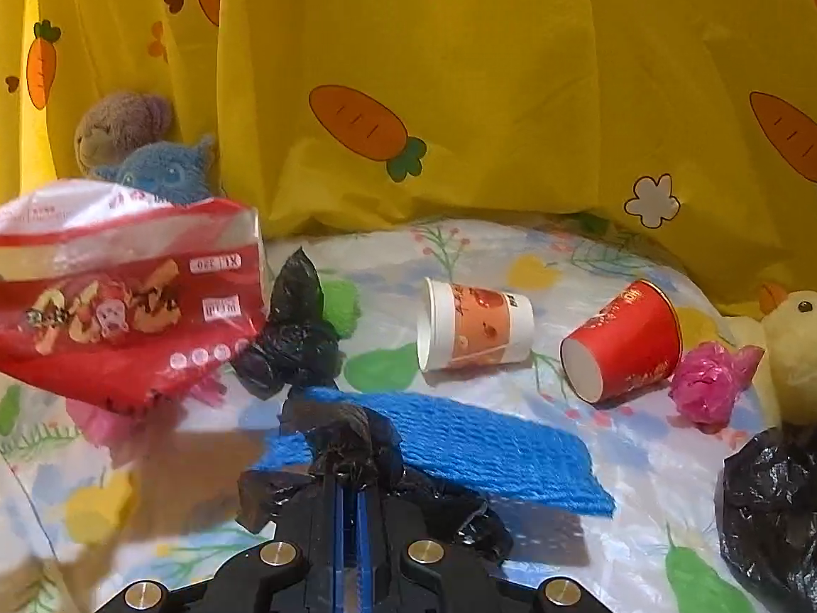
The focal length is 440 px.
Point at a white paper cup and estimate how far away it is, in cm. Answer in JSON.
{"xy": [475, 327], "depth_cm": 30.0}
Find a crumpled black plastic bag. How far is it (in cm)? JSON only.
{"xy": [351, 447], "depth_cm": 12.5}
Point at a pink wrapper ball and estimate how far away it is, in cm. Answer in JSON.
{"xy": [705, 387], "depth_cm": 22.8}
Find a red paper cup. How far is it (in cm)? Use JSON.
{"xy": [624, 341], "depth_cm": 25.8}
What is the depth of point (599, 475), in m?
0.24
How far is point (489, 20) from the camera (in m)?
0.31
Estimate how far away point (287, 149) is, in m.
0.50
